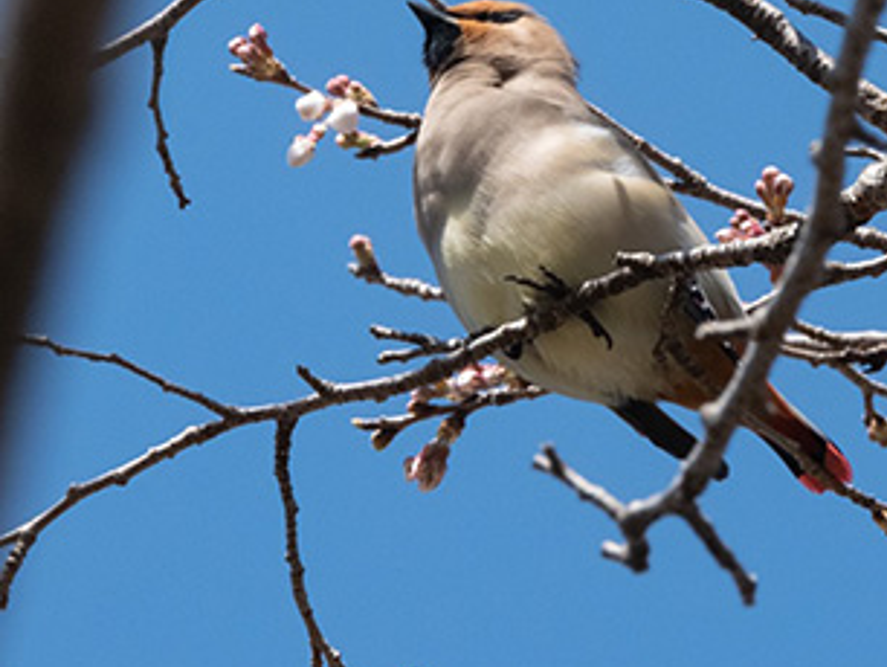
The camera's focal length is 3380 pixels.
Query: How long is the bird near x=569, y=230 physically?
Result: roughly 16.5 centimetres
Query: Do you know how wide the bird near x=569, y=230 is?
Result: roughly 6.4 centimetres
